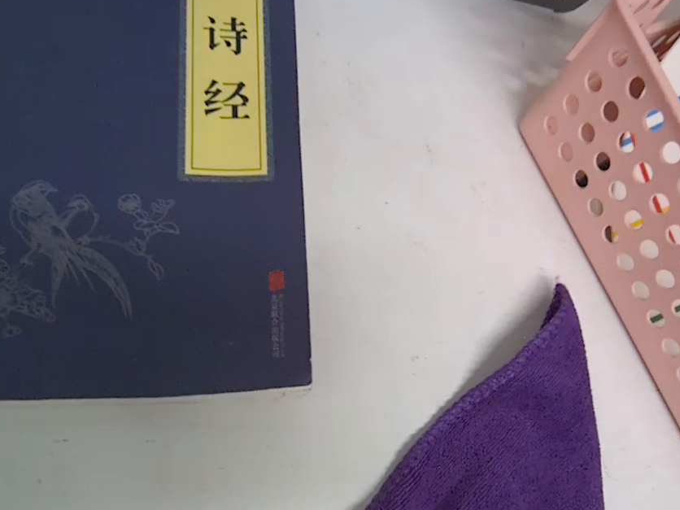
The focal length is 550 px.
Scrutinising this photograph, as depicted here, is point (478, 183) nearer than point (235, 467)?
No

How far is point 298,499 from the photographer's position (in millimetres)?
194

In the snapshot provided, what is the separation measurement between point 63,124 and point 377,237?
0.124 meters

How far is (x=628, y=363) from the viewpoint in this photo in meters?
0.263

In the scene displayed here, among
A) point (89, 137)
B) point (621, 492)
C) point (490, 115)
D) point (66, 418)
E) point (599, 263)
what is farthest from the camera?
point (490, 115)

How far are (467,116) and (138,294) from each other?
0.597ft

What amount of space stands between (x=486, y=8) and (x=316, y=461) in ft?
0.832

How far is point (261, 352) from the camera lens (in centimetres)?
19.6

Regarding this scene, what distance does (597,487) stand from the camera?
0.224m

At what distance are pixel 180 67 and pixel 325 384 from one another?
0.425ft

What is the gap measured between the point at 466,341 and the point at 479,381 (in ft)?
0.059

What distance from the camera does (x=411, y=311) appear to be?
23.8cm

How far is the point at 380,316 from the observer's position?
0.233 m

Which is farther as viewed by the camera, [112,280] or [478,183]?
[478,183]

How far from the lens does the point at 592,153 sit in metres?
0.256

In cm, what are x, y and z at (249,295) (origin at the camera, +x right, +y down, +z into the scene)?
(-3.2, 1.5, 20.4)

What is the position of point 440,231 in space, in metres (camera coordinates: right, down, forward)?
(0.048, -0.009, 0.259)

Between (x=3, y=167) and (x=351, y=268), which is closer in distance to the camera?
(x=3, y=167)

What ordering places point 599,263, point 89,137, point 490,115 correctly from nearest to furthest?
point 89,137 → point 599,263 → point 490,115

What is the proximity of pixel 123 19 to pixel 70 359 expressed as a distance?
0.416 ft

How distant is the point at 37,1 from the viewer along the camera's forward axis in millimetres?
230

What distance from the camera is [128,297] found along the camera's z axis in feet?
0.642

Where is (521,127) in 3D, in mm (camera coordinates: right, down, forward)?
(98, -62, 294)
